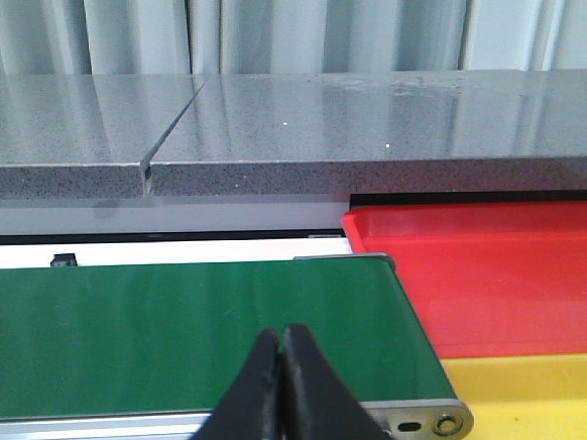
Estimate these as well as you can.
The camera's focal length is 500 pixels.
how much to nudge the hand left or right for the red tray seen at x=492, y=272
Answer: 0.207 m to the right
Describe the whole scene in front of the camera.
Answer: A flat green panel with a metal-looking edge takes up the lower left, next to a red tray-like area on the right and a yellow surface at the lower right. Behind them are grey speckled slabs with a pale wall at the back. A dark, blurry gripper tip pokes up from the bottom edge.
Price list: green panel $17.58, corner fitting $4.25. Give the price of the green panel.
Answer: The green panel costs $17.58.
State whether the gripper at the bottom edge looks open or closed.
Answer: It looks closed.
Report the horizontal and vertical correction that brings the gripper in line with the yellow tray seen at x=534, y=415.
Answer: 0.165 m to the right and 0.159 m down
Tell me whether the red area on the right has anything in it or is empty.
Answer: The red area on the right is empty.
